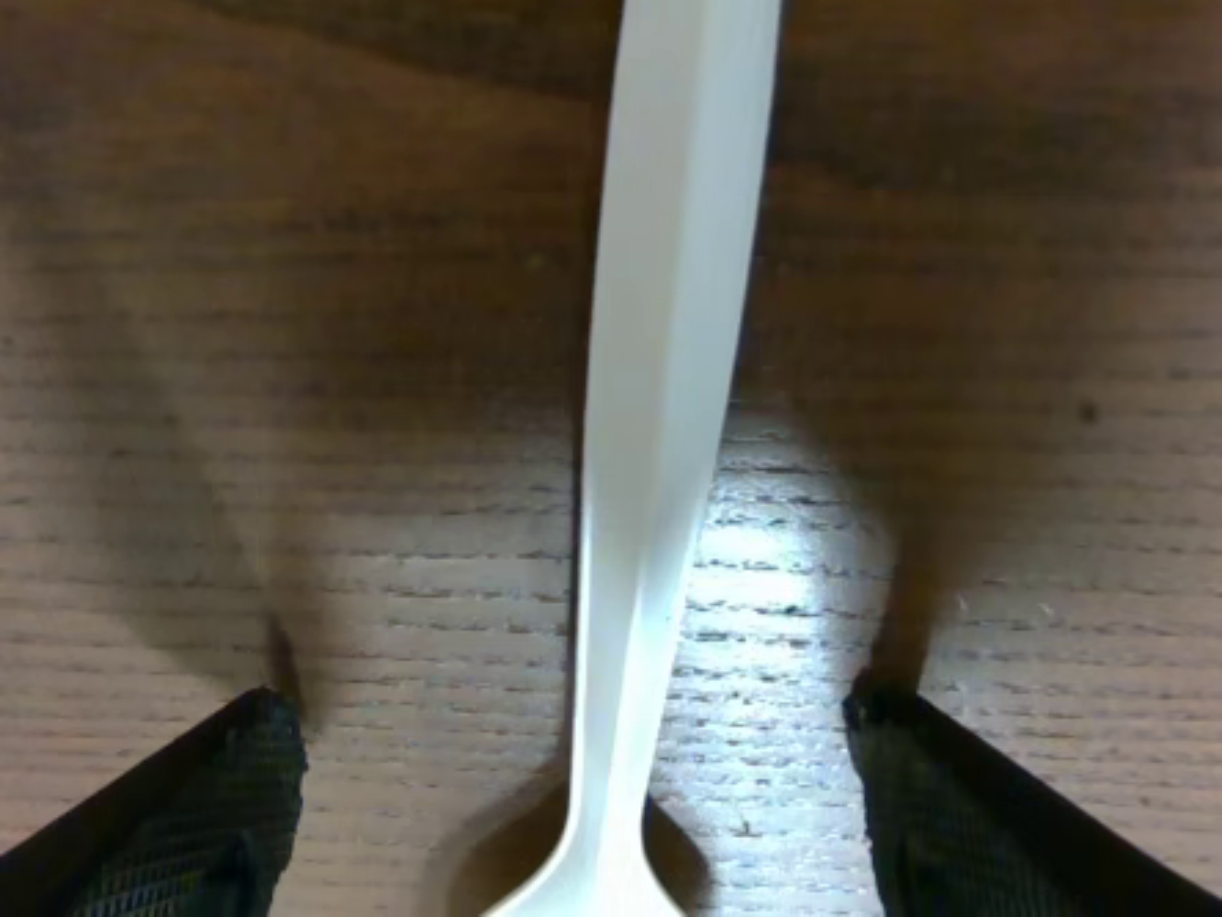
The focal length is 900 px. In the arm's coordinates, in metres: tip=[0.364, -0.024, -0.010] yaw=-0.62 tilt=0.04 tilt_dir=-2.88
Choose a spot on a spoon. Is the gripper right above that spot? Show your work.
Spoon: at (670, 4)
Where the gripper would land: (561, 736)
Offset right in the image ≈ 0.007 m
Offset up in the image ≈ 0.071 m
Image right, in the arm's axes = (cos(yaw), sin(yaw)) = (cos(-0.62), sin(-0.62)) = (0.814, -0.581)
Image up, in the arm's axes = (-sin(yaw), cos(yaw)) = (0.581, 0.814)
Move = offset right × image right + offset up × image up = 0.007 × (0.814, -0.581) + 0.071 × (0.581, 0.814) = (0.047, 0.054) m
New position = tip + move = (0.364, -0.024) + (0.047, 0.054) = (0.411, 0.030) m
Distance to move = √(0.047² + 0.054²) = 0.072 m
Lined up (within 0.02 m)? 0.072 ≥ 0.02, so no
